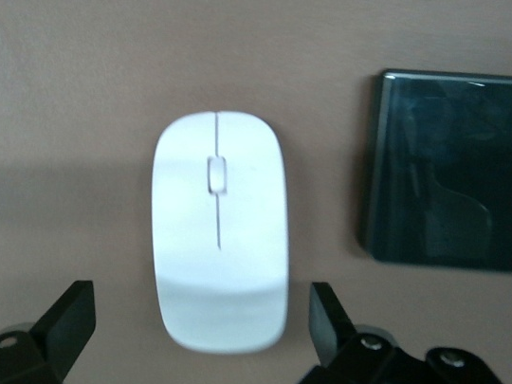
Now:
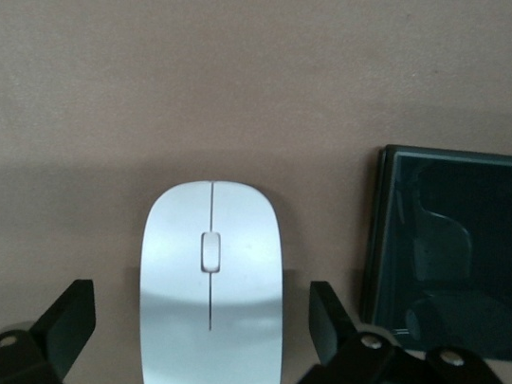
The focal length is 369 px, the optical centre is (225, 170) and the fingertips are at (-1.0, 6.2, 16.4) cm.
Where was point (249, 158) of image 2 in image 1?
[249, 90]
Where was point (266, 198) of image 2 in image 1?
[268, 124]
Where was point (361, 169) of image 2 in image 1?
[355, 97]
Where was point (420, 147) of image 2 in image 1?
[413, 70]
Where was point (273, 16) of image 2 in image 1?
out of view
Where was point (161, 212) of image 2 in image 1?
[168, 141]
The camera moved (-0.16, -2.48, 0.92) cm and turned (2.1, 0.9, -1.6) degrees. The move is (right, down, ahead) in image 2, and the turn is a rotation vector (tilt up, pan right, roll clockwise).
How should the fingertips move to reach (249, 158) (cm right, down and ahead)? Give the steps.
Match in image 1: (249, 90)
Lens distortion: small
Corrected for the turn = (249, 90) rotated by (-2.1, -0.9, 1.6) degrees = (245, 105)
Parallax in y = 105 - 158 = -53 px
Pixels from centre = 105 - 170 = -65 px
Depth = (focal length × move down - pixels from centre × move ahead) / parallax = (369 × (-2.48) - (-65) × 0.92) / (-53) = (-915.12 - (-59.8)) / (-53) = -855.32 / (-53) = 16.1 cm
Right of the camera = (x - centre x) × depth / focal length = (249 - 225) × 16.1 / 369 = 1.0 cm
Down from the camera = (y - centre y) × depth / focal length = (158 - 170) × 16.1 / 369 = -0.5 cm
From the fingertips = (right, down, depth) - fingertips = (1.0, -0.5, 16.1) - (-1.0, 6.2, 16.4) = (2.0, -6.7, -0.3) cm
Would closing now pinch that exact spot? no
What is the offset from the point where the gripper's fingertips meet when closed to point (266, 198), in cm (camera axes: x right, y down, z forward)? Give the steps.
Match in image 1: (268, 124)
Lens distortion: small
Corrected for the turn = (268, 124) rotated by (-2.1, -0.9, 1.6) degrees = (263, 139)
Parallax in y = 139 - 198 = -59 px
Pixels from centre = 139 - 170 = -31 px
Depth = (focal length × move down - pixels from centre × move ahead) / parallax = (369 × (-2.48) - (-31) × 0.92) / (-59) = (-915.12 - (-28.52)) / (-59) = -886.6 / (-59) = 15.0 cm
Right of the camera = (x - centre x) × depth / focal length = (266 - 225) × 15.0 / 369 = 1.7 cm
Down from the camera = (y - centre y) × depth / focal length = (198 - 170) × 15.0 / 369 = 1.1 cm
From the fingertips = (right, down, depth) - fingertips = (1.7, 1.1, 15.0) - (-1.0, 6.2, 16.4) = (2.7, -5.1, -1.4) cm
Would closing now pinch that exact spot? no
